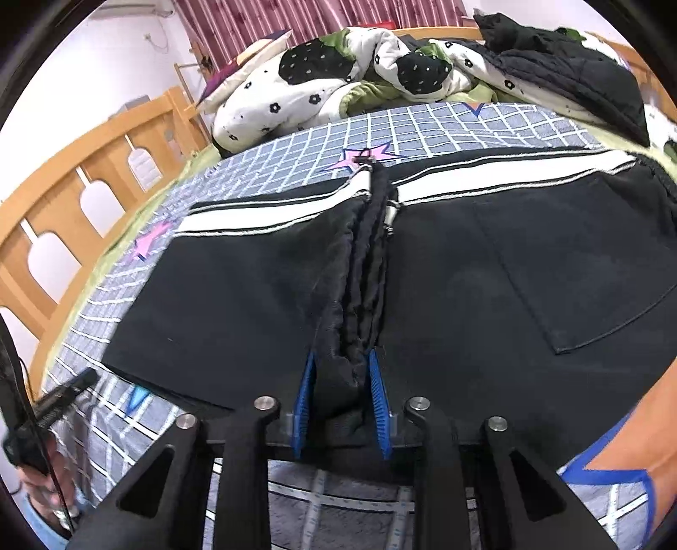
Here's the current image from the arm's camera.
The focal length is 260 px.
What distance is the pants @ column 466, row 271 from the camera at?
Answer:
Its depth is about 15.4 cm.
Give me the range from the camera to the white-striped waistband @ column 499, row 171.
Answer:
Approximately 19.8 cm.
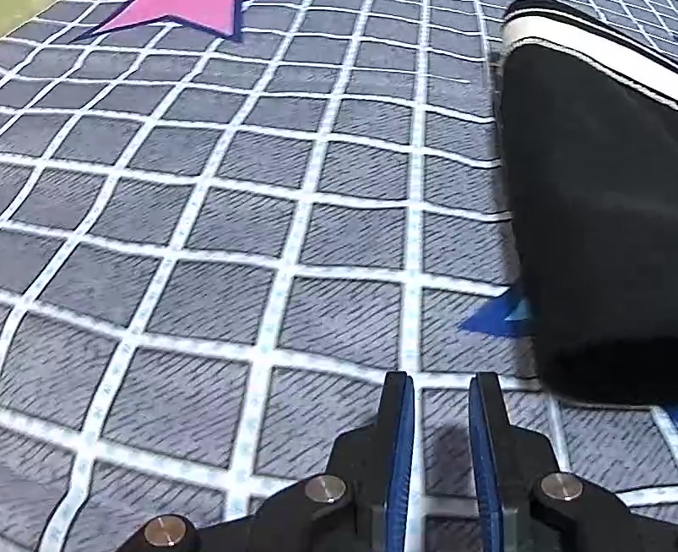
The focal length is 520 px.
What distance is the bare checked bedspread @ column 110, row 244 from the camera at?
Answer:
Its depth is about 17.6 cm.
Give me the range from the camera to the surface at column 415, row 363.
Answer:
Approximately 14.9 cm.
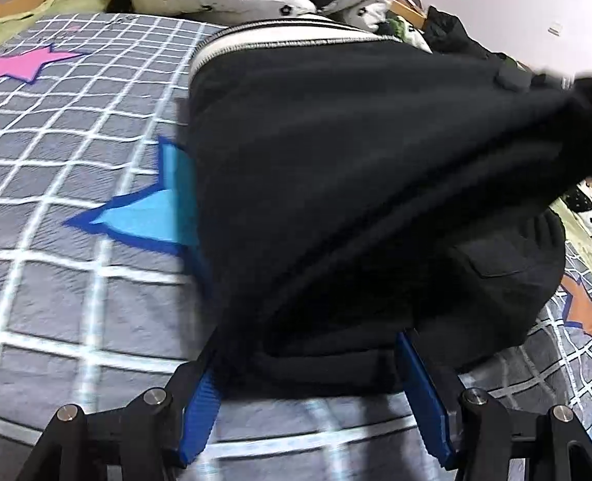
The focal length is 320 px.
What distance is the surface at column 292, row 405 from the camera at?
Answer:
Its depth is about 10.0 cm.
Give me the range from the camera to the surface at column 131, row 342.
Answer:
Approximately 9.8 cm.
